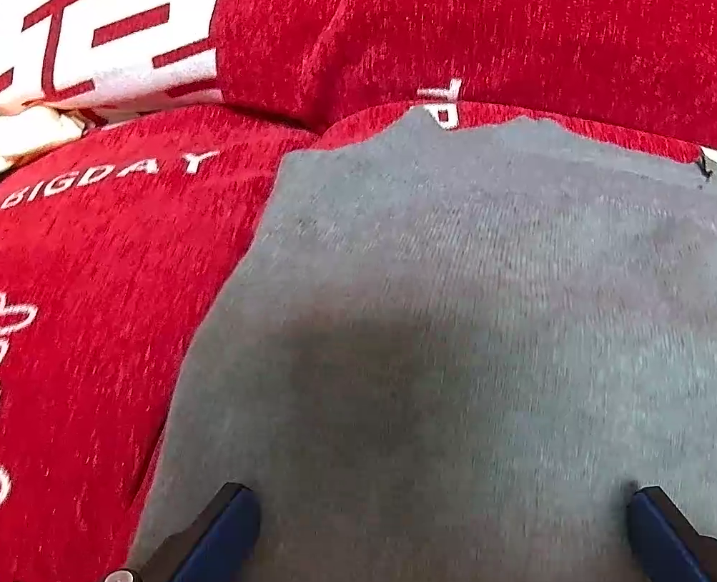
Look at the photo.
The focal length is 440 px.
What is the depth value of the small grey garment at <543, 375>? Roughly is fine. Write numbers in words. Twelve centimetres
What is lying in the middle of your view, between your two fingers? A piece of grey knitted fabric
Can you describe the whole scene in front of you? A large piece of soft grey fabric is spread over a plush red surface with white lettering and designs. A patch of white with red markings shows at the top left. My two dark-tipped fingers are at the bottom, spread apart over the grey cloth.
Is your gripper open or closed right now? Open
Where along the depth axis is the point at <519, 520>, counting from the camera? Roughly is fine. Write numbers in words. Nine centimetres
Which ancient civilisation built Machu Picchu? The Inca
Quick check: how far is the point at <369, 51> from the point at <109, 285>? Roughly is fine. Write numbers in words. Twenty-two centimetres
